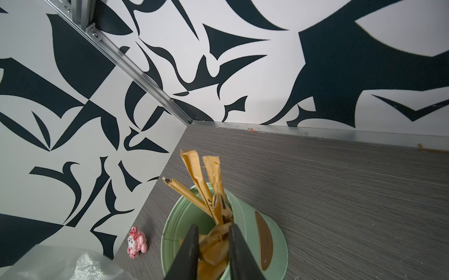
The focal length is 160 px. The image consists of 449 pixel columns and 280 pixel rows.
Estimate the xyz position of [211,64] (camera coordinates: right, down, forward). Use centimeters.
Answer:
(-0.9, -15.3, 33.4)

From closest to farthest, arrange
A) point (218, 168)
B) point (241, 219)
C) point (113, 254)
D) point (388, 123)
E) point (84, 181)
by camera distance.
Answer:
point (218, 168) < point (241, 219) < point (388, 123) < point (84, 181) < point (113, 254)

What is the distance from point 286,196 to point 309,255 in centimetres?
8.4

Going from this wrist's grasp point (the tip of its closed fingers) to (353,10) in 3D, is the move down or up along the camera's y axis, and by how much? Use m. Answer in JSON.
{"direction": "up", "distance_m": 0.177}

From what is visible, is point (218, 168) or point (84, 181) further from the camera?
point (84, 181)

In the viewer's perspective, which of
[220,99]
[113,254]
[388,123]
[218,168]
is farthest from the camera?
[113,254]

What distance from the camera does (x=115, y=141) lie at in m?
0.52

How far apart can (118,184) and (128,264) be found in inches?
9.01

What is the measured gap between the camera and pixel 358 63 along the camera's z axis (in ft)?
0.65

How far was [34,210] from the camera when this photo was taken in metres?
0.41

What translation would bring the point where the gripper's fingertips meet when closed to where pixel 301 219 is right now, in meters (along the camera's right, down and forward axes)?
(0.137, 0.067, 0.157)

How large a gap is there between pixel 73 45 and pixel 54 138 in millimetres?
242

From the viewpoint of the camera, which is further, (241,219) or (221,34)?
(221,34)

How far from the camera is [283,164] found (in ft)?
1.05

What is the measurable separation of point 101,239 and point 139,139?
334 millimetres

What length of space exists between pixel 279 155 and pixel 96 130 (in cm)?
52.5

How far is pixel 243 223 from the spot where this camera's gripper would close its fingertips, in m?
0.07

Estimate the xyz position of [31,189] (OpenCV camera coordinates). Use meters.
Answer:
(-0.479, 0.119, 0.408)

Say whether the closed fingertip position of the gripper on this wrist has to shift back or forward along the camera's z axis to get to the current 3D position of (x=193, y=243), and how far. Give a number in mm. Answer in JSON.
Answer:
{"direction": "back", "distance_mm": 17}

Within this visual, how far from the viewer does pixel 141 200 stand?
0.60m

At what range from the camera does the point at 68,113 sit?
43.5cm

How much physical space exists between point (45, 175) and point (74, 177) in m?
0.06

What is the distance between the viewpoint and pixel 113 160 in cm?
52.3

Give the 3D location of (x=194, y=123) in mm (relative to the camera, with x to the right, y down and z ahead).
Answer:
(-90, -68, 643)

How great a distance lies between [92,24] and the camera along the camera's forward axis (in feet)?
1.32

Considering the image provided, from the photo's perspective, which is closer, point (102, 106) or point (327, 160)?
point (327, 160)

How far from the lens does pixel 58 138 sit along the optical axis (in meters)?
0.43
